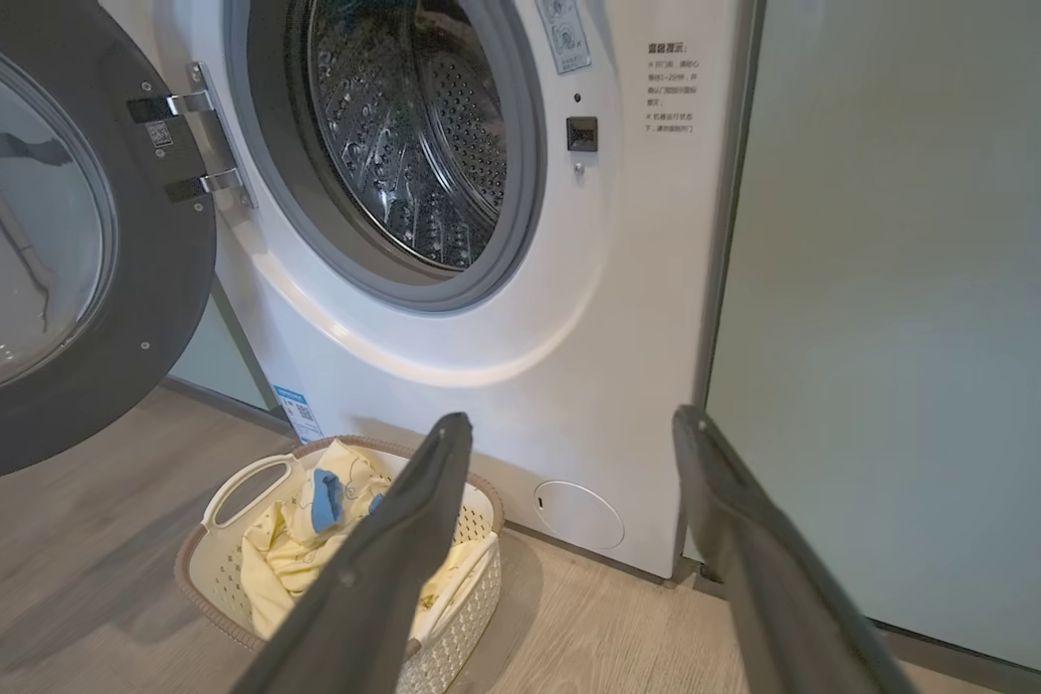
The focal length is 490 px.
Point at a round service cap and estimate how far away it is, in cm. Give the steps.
Pixel: (579, 514)
Edges: (533, 498), (624, 533)
Size in the image = sqrt((624 - 533)^2 + (533 - 498)^2) = 97 px
True size: about 11.1 cm
Depth = focal length * true size / size in the image = 490 * 11.1 / 97 = 56.1 cm
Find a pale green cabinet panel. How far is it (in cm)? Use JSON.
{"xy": [938, 303], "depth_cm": 28.7}
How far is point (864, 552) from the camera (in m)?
0.414
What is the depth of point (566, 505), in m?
0.554
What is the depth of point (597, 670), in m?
0.504
